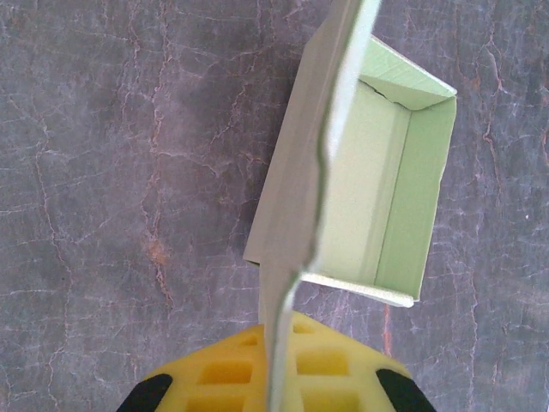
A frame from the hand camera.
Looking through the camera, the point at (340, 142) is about 9.1 inches away.
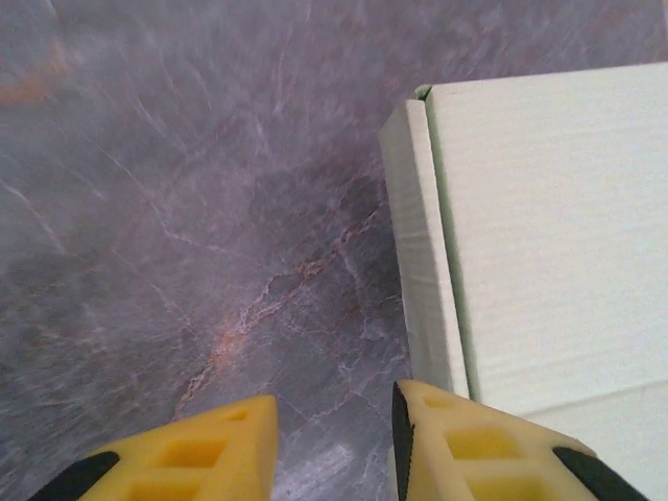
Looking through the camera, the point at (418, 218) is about 4.9 inches away.
